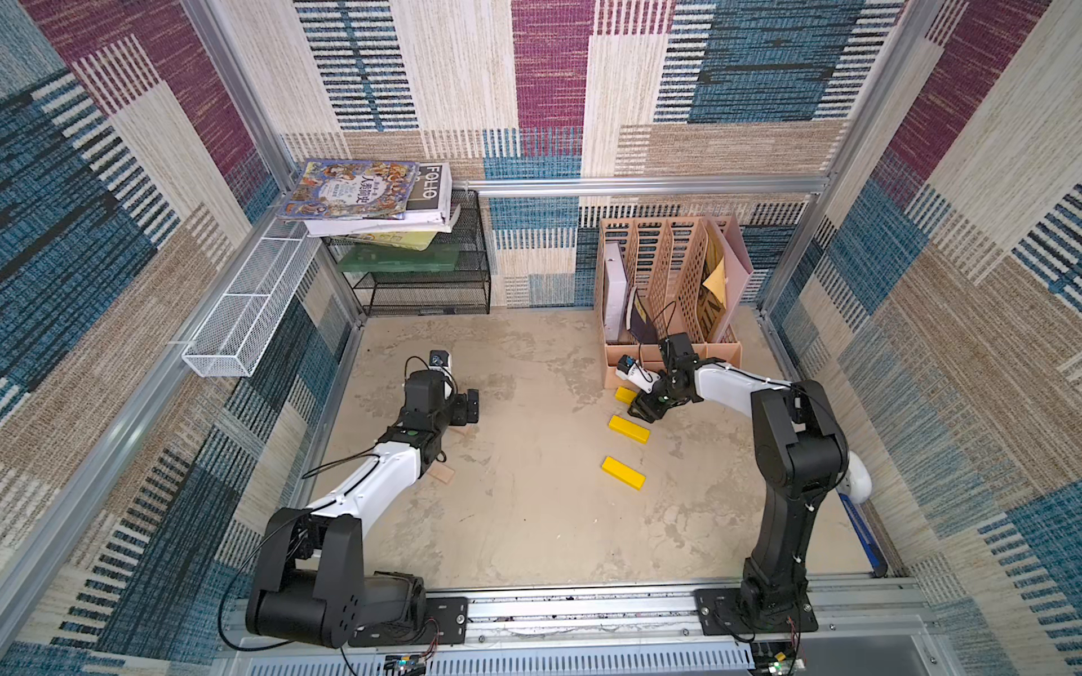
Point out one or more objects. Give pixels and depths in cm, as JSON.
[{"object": "colourful picture book", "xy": [322, 190], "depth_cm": 83.0}, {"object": "green folder on shelf", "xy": [434, 258], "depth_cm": 102.0}, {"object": "black and white Folio book", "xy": [430, 208], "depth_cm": 81.0}, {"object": "black wire shelf rack", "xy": [466, 289], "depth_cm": 121.2}, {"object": "yellow paper in organizer", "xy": [715, 281], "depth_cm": 92.3}, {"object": "white binder in organizer", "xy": [616, 276], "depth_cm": 100.7}]
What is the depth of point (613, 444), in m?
0.968
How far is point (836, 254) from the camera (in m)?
0.972
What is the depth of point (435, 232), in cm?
85.1
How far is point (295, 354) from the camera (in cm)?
97.0
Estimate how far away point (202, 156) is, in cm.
71.8
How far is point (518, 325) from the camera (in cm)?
119.8
